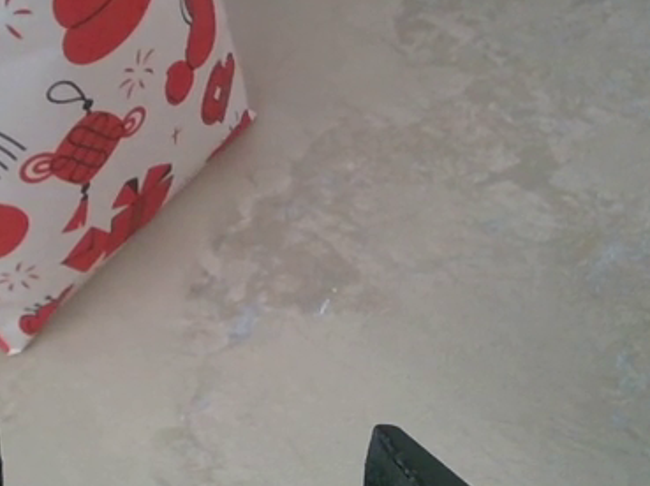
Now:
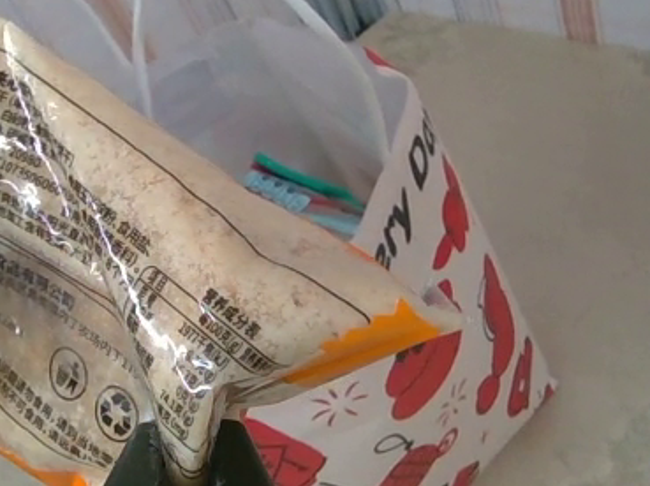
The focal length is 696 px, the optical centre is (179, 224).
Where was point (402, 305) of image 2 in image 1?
moved
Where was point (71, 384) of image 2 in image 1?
out of view
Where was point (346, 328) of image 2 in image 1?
moved
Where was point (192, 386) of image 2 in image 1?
moved
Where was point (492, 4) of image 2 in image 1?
out of view
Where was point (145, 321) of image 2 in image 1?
out of view
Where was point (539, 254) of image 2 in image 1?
[255, 6]
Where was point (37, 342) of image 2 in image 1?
out of view
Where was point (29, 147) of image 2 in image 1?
out of view
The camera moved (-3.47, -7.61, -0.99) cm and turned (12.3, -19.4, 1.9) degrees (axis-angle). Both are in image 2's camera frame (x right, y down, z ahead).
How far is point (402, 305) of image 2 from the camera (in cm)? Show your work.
In image 1: it moved, so can't triangulate
Depth ≈ 9.1 cm
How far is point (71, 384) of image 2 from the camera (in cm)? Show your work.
In image 1: out of view, so can't triangulate
Depth ≈ 11.2 cm
